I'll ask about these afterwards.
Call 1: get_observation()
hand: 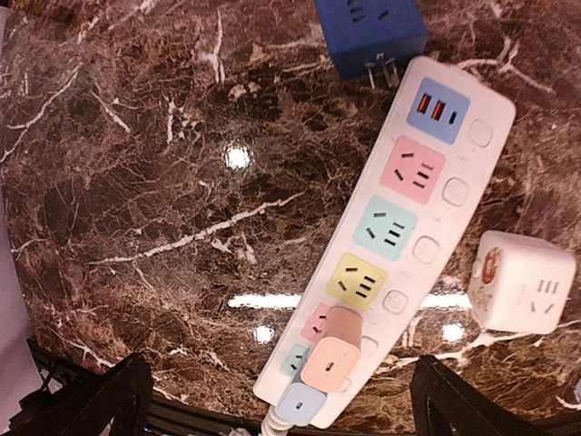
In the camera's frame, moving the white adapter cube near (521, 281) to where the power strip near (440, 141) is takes 4 centimeters left, 9 centimeters up and 3 centimeters forward.
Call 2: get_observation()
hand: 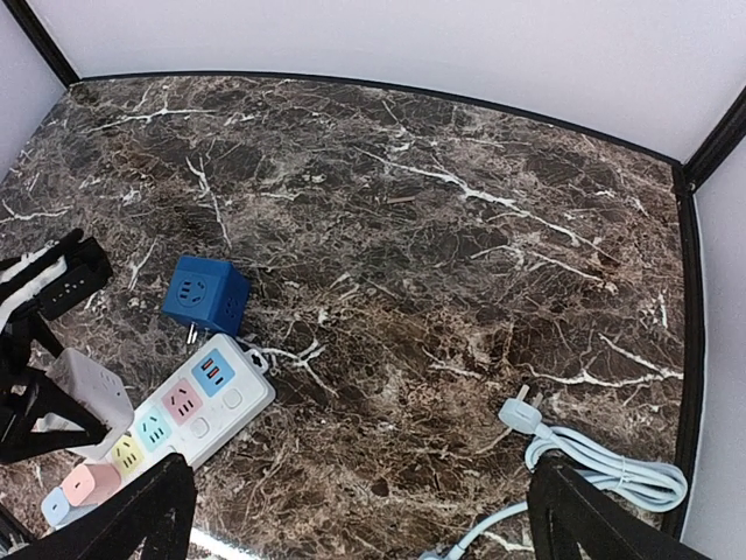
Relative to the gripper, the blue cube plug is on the left.
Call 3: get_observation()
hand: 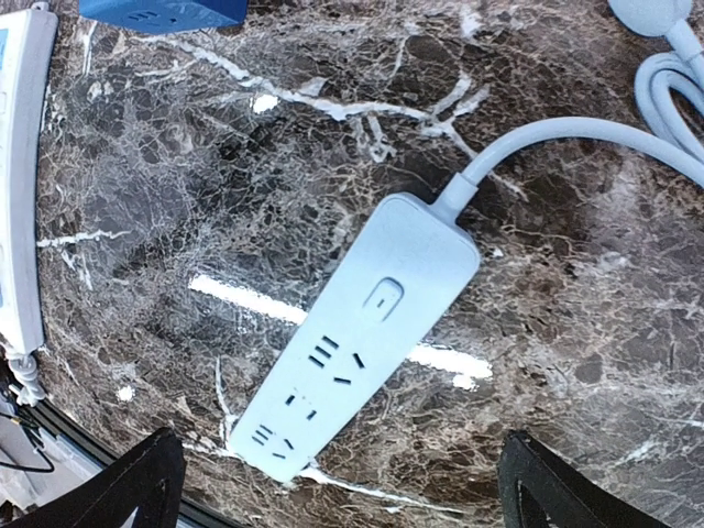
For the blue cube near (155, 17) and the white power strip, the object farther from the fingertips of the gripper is the blue cube.
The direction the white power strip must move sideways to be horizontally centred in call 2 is right.
